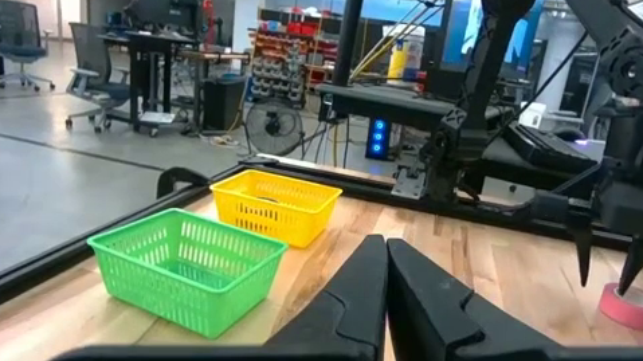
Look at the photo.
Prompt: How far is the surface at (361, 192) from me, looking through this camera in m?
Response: 0.868 meters

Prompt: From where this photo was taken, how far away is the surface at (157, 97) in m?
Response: 4.185 meters

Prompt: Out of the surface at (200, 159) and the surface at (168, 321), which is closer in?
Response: the surface at (168, 321)

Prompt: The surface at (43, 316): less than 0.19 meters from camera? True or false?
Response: false

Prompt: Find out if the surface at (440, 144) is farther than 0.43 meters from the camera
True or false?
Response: true

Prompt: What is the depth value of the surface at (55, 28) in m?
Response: 5.066 meters

